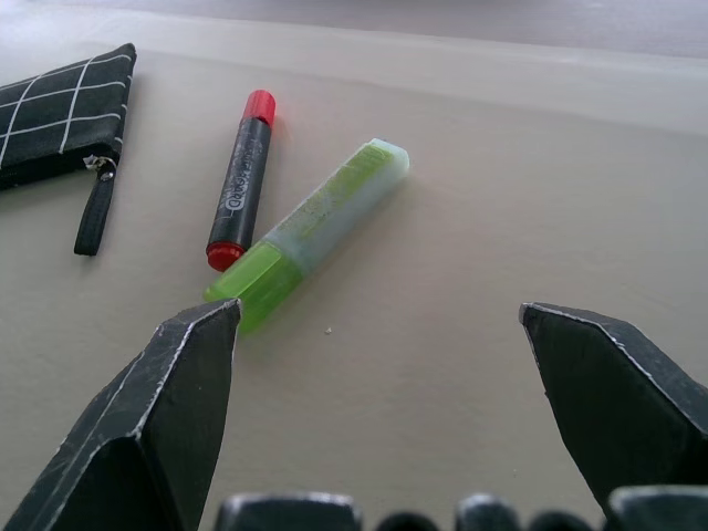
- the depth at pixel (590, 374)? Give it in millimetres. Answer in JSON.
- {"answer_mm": 77}
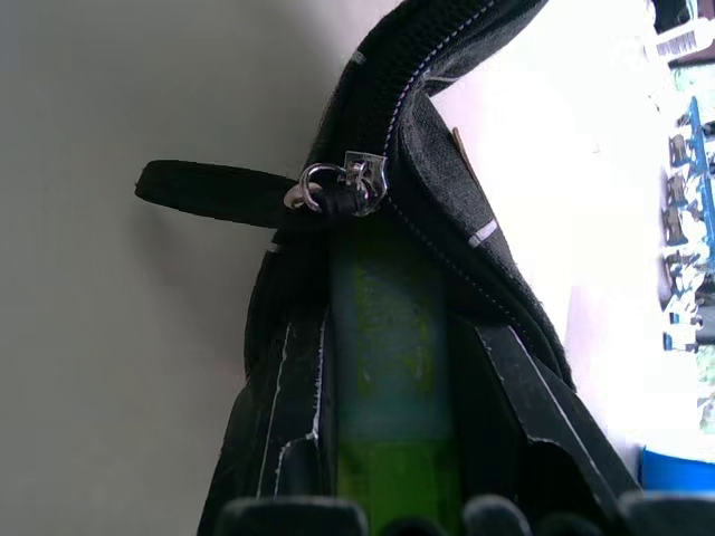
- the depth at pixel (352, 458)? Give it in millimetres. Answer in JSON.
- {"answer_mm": 73}
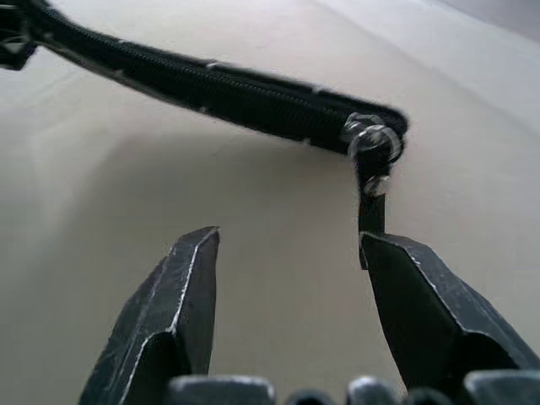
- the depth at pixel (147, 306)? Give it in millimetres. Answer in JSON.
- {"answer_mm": 62}
